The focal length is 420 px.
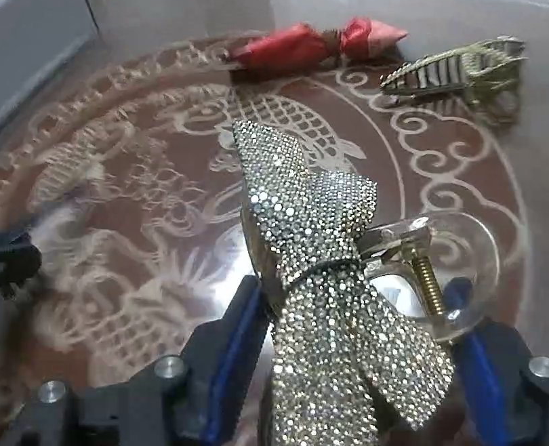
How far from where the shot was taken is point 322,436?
0.255 feet

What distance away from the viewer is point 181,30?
0.351 metres

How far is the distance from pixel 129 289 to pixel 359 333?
0.439 feet

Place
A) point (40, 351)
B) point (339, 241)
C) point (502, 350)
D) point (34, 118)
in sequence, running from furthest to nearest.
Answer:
point (34, 118) > point (40, 351) > point (339, 241) > point (502, 350)

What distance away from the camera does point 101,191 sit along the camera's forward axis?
23.7cm

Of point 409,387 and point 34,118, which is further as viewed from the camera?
point 34,118

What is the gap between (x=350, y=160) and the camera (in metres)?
0.205

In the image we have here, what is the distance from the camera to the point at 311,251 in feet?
0.333

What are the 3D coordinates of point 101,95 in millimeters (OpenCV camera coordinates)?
(-146, -98, 311)

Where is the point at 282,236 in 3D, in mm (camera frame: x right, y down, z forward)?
(2, 3, 105)

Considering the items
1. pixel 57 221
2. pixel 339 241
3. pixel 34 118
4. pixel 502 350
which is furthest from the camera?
pixel 34 118

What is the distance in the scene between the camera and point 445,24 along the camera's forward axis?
0.885 ft

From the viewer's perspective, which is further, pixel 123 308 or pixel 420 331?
pixel 123 308

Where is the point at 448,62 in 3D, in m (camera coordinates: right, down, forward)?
(0.099, -0.093, 0.214)

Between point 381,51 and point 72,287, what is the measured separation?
24.0 centimetres

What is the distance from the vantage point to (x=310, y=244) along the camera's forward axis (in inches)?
4.05

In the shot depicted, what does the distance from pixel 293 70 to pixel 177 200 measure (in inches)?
4.47

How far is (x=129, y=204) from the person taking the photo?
0.734 feet

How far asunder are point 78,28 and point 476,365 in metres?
0.470

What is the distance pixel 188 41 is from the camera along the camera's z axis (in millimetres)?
332

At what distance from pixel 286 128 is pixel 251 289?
14.1 centimetres

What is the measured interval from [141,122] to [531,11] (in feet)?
1.045
